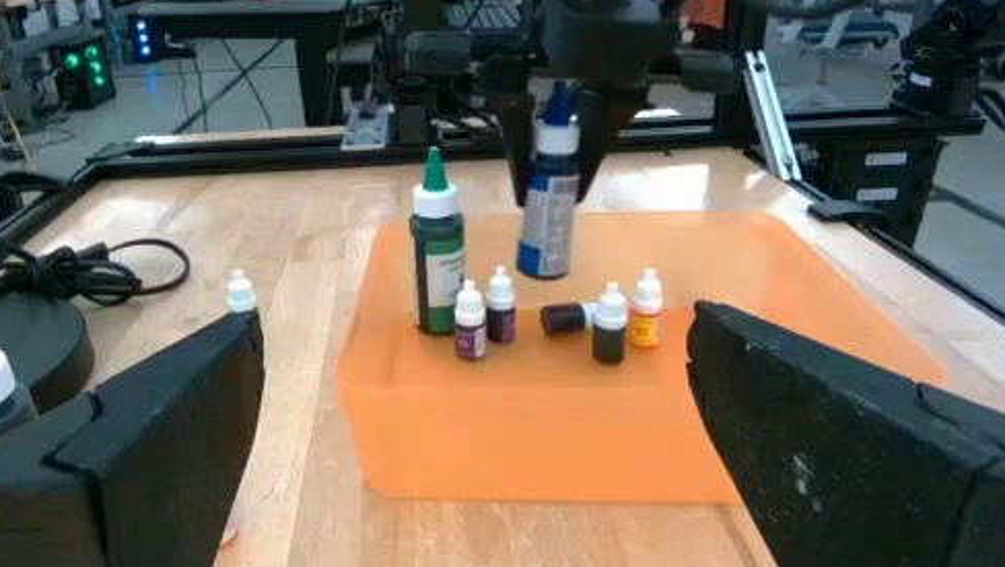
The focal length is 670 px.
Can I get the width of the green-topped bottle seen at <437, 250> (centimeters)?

3.1 centimeters

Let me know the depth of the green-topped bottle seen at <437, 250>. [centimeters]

40.8 centimeters

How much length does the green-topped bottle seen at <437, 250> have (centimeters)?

12.0 centimeters

